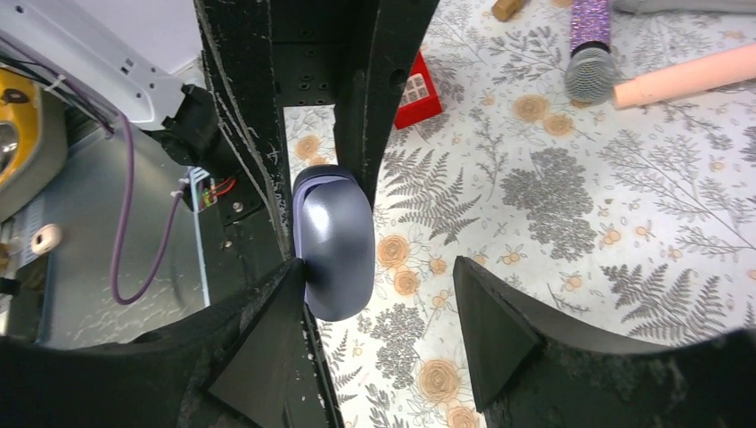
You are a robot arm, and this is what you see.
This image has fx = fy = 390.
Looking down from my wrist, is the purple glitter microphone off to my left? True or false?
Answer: False.
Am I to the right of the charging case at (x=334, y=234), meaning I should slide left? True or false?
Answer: True.
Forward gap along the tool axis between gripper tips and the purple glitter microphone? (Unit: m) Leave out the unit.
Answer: 0.293
